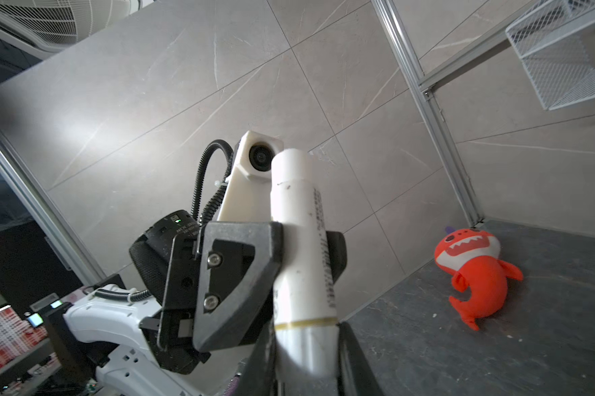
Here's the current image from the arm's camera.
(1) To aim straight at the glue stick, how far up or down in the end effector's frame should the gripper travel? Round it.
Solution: Should be 4 cm up.
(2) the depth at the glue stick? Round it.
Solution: Its depth is about 9 cm.
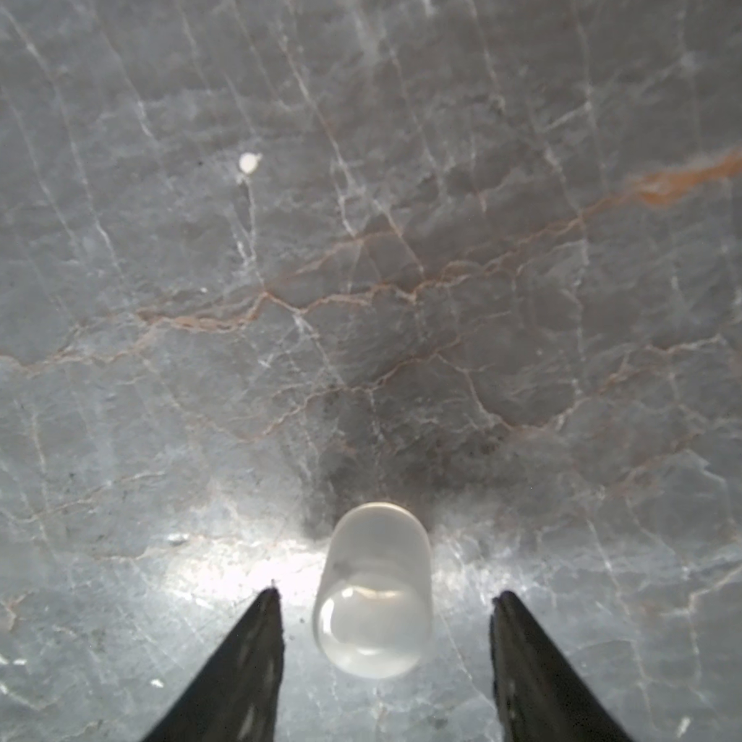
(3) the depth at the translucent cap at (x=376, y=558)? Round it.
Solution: Its depth is about 9 cm.
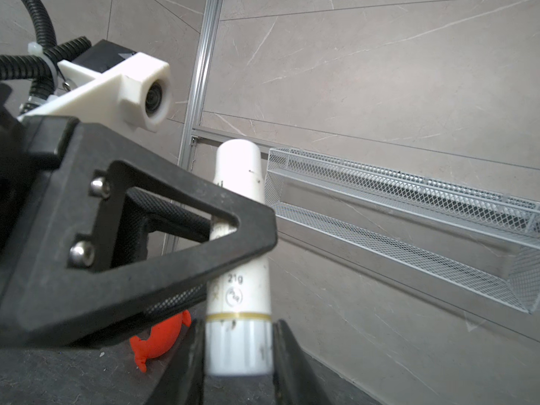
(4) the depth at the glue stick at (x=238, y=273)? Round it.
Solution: Its depth is about 9 cm.
